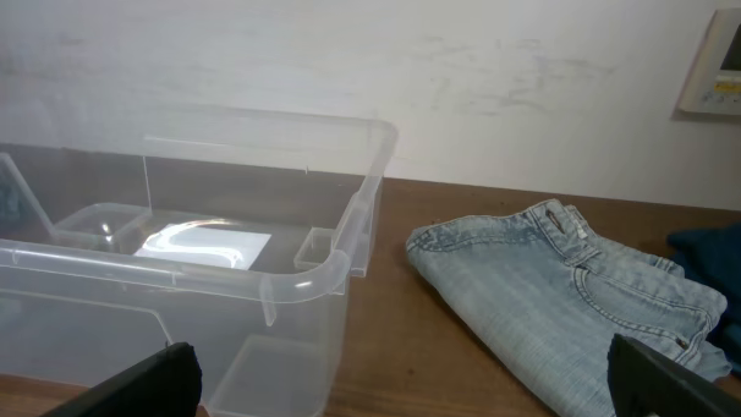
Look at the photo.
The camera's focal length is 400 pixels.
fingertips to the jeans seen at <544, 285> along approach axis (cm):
22.7
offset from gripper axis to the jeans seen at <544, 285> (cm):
right: 13.9, then down: 13.0
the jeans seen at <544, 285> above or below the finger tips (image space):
above
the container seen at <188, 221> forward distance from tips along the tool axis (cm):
35.5
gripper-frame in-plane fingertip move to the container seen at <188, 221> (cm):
left: 24.1, then down: 12.8
